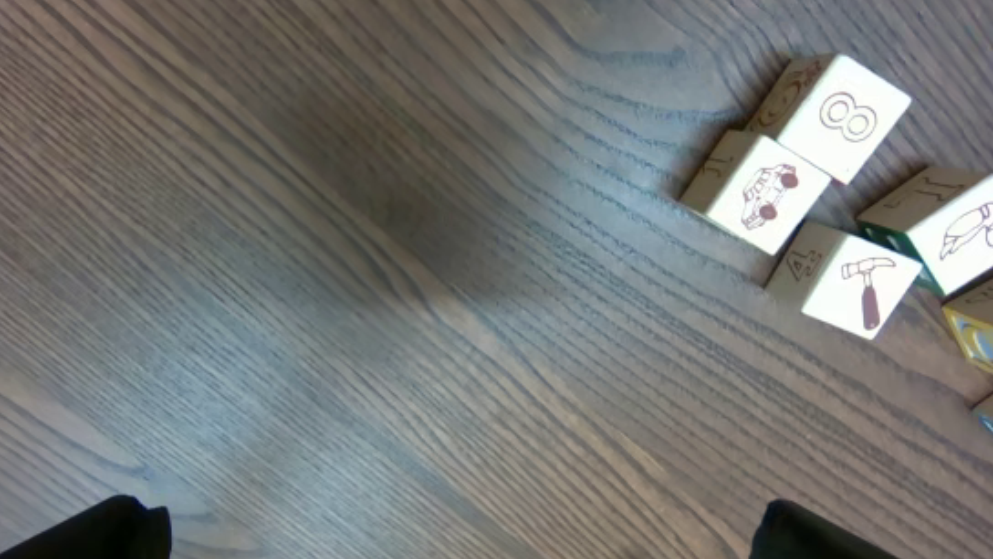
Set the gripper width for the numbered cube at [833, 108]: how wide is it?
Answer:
3.8 cm
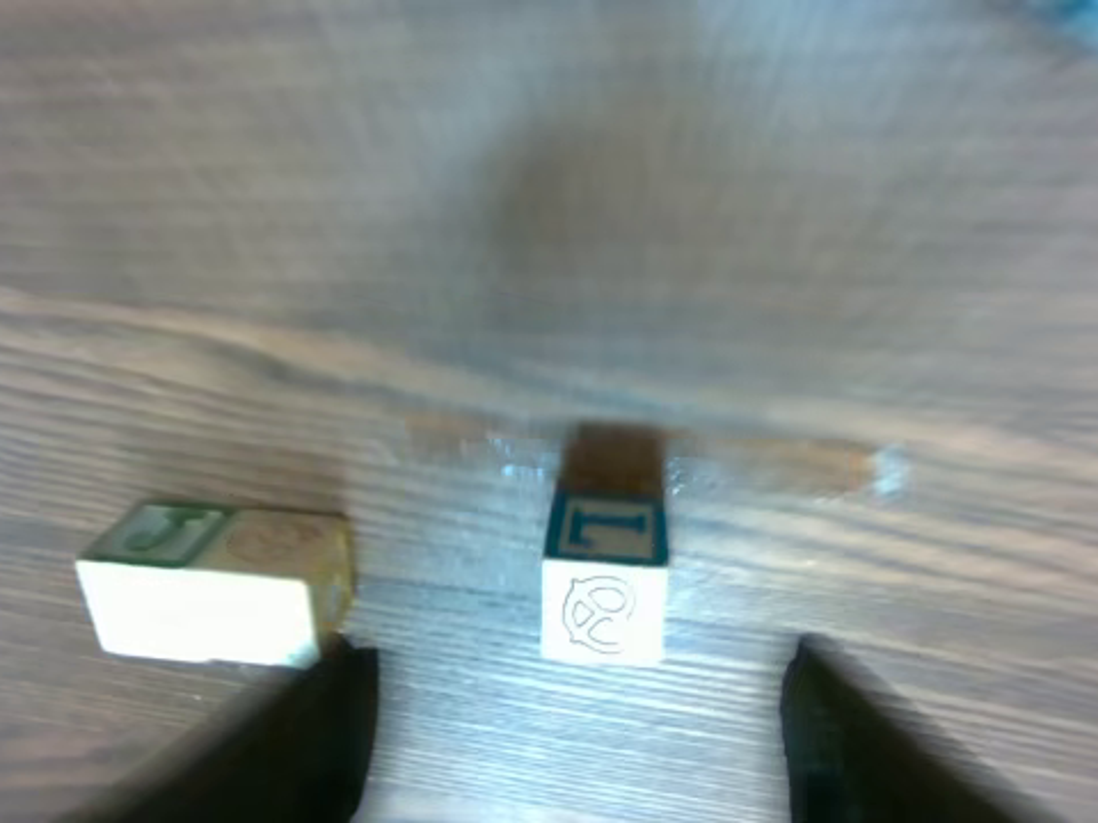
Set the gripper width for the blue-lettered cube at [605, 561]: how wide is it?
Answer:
2.8 cm
